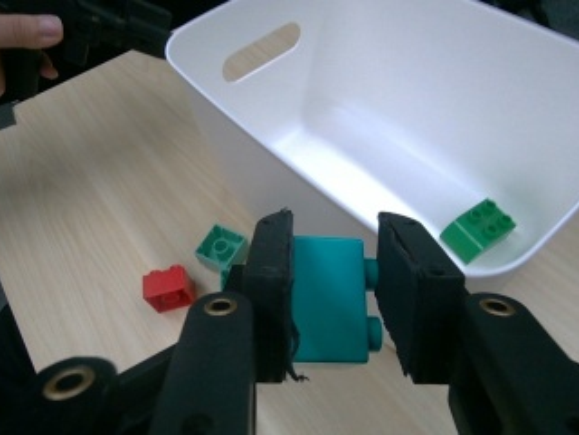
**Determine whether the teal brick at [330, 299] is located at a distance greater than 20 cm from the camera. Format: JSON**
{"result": false}

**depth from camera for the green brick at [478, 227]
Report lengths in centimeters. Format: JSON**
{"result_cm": 30.2}

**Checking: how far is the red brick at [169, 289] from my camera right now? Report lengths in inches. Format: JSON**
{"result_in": 11.5}

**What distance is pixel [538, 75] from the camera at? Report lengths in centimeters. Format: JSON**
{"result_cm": 25.1}

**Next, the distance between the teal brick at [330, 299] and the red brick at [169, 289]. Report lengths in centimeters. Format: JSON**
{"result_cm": 22.4}

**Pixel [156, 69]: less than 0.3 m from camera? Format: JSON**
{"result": false}

